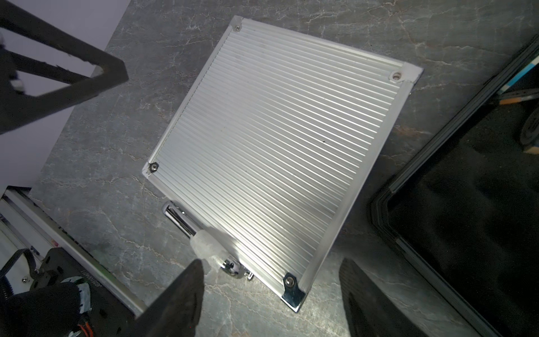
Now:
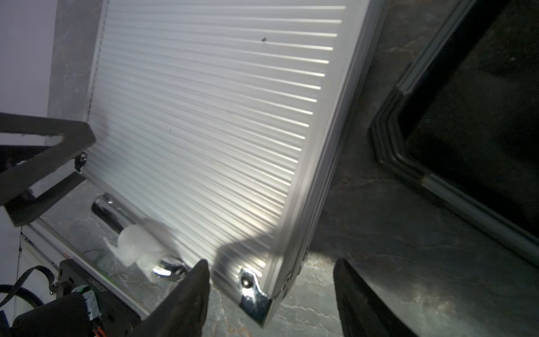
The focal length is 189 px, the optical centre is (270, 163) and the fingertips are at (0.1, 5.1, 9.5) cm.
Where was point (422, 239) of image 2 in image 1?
[388, 277]
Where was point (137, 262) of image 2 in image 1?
[207, 258]
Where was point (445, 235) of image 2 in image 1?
[402, 277]
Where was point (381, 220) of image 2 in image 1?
[364, 260]
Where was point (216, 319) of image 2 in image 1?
[222, 323]
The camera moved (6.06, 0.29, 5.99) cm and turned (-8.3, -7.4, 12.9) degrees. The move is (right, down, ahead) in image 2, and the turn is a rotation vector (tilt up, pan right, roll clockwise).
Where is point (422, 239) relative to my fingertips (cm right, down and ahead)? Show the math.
Match in image 1: (388, 277)
Lens distortion: small, but non-square pixels can throw off triangulation
Depth by eye ≈ 11.4 cm
Right of the camera ≈ 9.1 cm
Down from the camera ≈ 4.3 cm
Offset = (right, down, depth) − fingertips = (9.1, 4.3, 11.4) − (0.1, 5.1, 9.5) = (9.0, -0.8, 1.9) cm
Is that point where the fingertips would close? no
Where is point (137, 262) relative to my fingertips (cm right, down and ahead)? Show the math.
Match in image 1: (207, 258)
Lens distortion: small
Without the rotation = (207, 258) rotated by (8.3, 7.4, -12.9) degrees = (254, 232)
Disparity in x = 254 − 137 = 117 px
Pixels from centre = 254 − 270 = -16 px
Depth = (focal length × move right − pixels from centre × move ahead) / disparity = (189 × 6.06 − (-16) × 5.99) / 117 = (1145.34 − (-95.84)) / 117 = 1241.18 / 117 = 10.6 cm
Right of the camera ≈ -7.5 cm
Down from the camera ≈ 5.2 cm
Offset = (right, down, depth) − fingertips = (-7.5, 5.2, 10.6) − (0.1, 5.1, 9.5) = (-7.6, 0.1, 1.1) cm
Is that point where the fingertips would close? no
